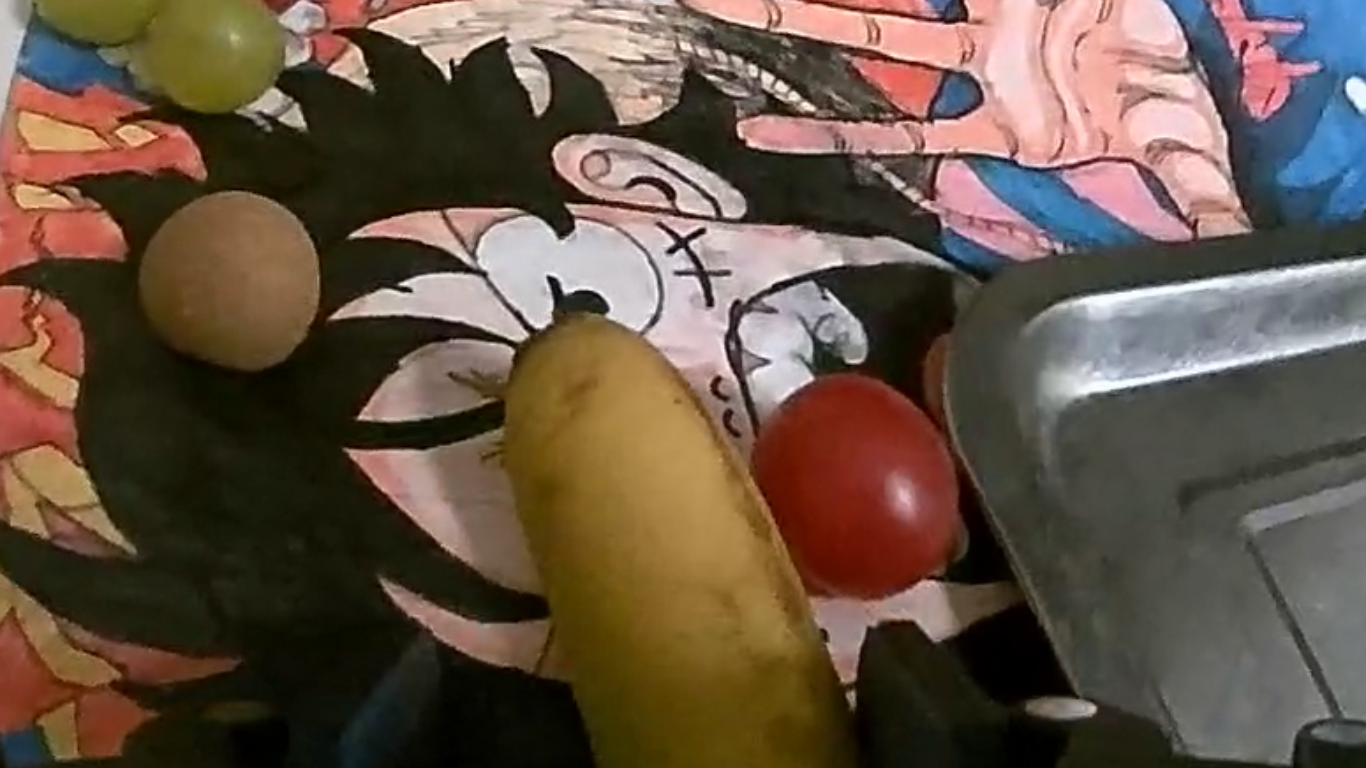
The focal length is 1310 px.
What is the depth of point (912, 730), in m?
0.115
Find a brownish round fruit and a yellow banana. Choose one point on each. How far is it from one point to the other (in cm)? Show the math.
Brownish round fruit: at (235, 261), depth ~ 18.3 cm
Yellow banana: at (684, 627), depth ~ 14.0 cm
Gap across the image ~ 7.7 cm
Depth gap = 18.3 - 14.0 = 4.3 cm
Straight-line distance = sqrt(gap across the image**2 + depth gap**2) = sqrt(7.7**2 + 4.3**2) = 8.8 cm
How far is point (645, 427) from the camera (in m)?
0.155
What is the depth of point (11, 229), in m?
0.203
